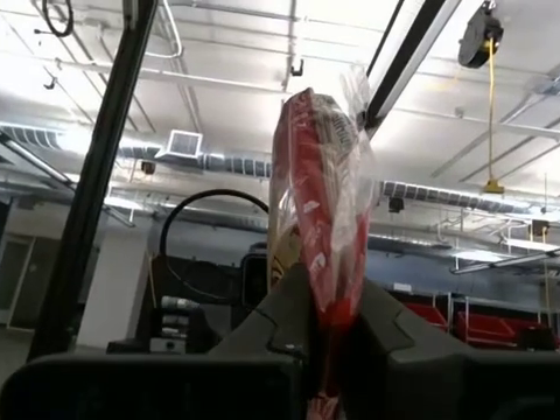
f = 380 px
1. Is the gap between the camera and the surface at x=488, y=84 smaller than 600 cm?
[a] Yes
[b] No
[a]
2. distance camera the surface at x=166, y=119
[a] 377 cm
[b] 1323 cm
[c] 706 cm
[d] 2477 cm
[a]
3. At what distance from the camera does the surface at x=25, y=181 appear?
[a] 423 cm
[b] 279 cm
[a]
4. between the surface at x=132, y=36 and the surface at x=477, y=257 which is further from camera
[a] the surface at x=477, y=257
[b] the surface at x=132, y=36
[a]
5. Can you tell how far the surface at x=237, y=44 is from the camera?
[a] 194 cm
[b] 133 cm
[c] 284 cm
[d] 415 cm
[c]
